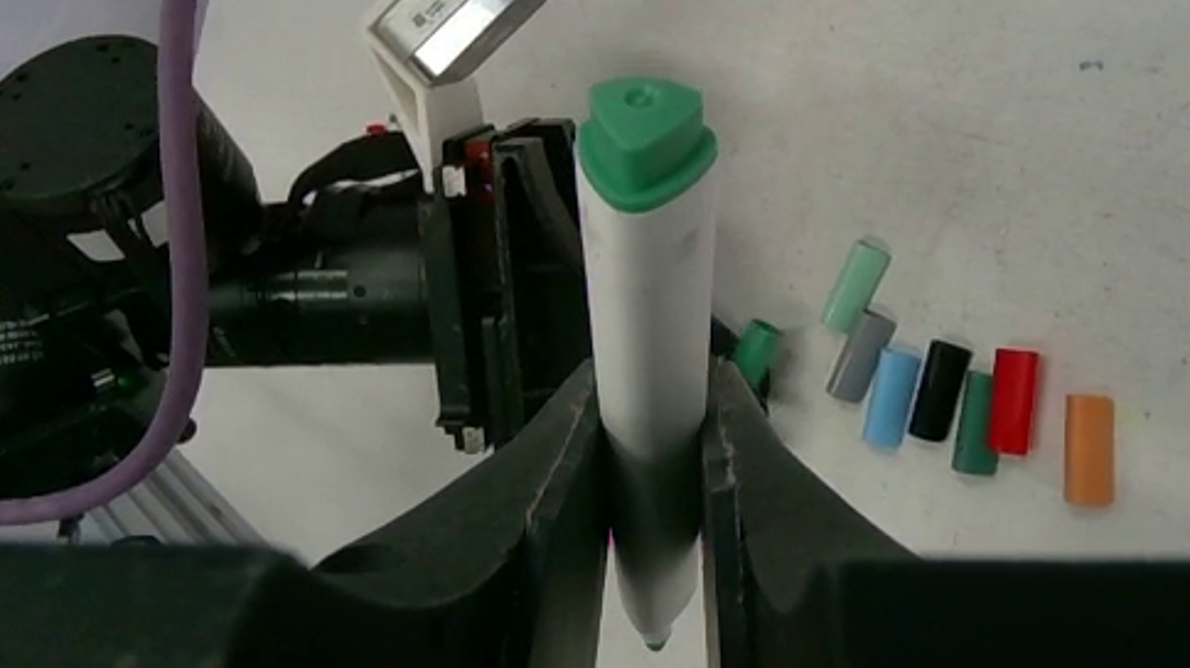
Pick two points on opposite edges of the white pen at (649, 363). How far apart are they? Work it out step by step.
Actual span ≈ 1.2 cm
Edge pixels: (596, 363), (706, 363)
Span in the image = 706 − 596 = 110 px
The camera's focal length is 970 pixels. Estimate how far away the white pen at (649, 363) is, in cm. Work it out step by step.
Distance from the camera = focal length × actual span ÷ span in the image = 970 × 1.2 ÷ 110 = 10.6 cm
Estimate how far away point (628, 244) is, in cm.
9.0
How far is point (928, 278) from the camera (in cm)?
31.3
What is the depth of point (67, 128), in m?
0.25
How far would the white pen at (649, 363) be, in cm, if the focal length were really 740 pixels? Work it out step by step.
Distance from the camera = focal length × actual span ÷ span in the image = 740 × 1.2 ÷ 110 = 8.1 cm
